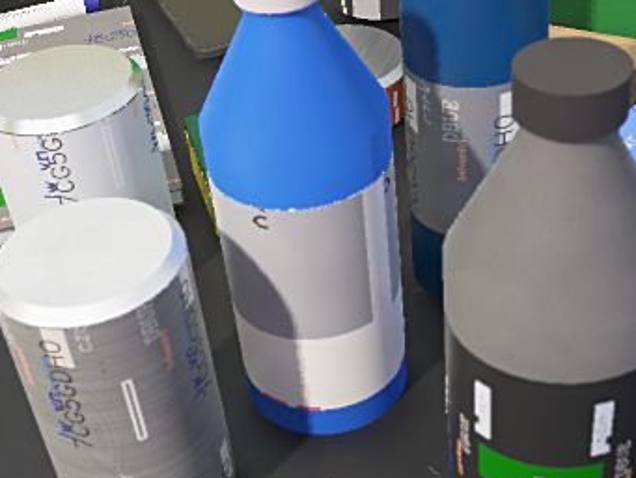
Distance from the bottle seen at (x=465, y=17) to the marker seen at (x=28, y=17)? Reply in plain English.
=> The estimated distance from the bottle seen at (x=465, y=17) to the marker seen at (x=28, y=17) is 0.441 m.
I want to know how far pixel (x=56, y=299) is from pixel (x=109, y=23). Reply in plain English.
=> distance from pixel (x=56, y=299) to pixel (x=109, y=23) is roughly 0.442 m
How far apart are pixel (x=370, y=286) and pixel (x=206, y=415) in real space, point to point? Reply in plain English.
=> distance from pixel (x=370, y=286) to pixel (x=206, y=415) is roughly 0.077 m
